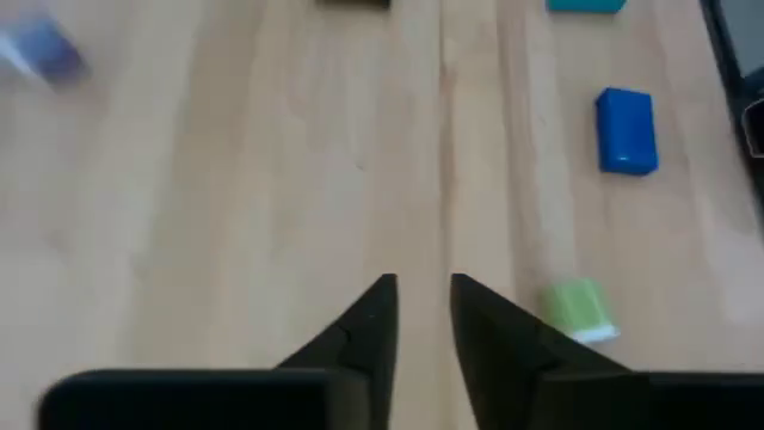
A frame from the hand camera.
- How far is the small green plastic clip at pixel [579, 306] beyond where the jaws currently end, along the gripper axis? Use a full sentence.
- In the pointing direction, the distance still to close between the jaws and the small green plastic clip at pixel [579, 306] is 0.090 m.
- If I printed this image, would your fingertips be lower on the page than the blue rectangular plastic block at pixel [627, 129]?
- Yep.
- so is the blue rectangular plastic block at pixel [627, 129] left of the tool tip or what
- Nope.
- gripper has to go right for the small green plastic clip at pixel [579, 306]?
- Yep.
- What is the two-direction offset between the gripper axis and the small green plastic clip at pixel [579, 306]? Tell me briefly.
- You'd move 0.099 m right and 0.065 m down.
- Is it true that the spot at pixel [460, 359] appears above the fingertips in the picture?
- Nope.
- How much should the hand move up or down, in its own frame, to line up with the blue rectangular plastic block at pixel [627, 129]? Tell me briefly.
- Move the gripper 0.023 m up.
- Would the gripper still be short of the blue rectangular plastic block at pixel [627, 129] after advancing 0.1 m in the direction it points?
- Yep.
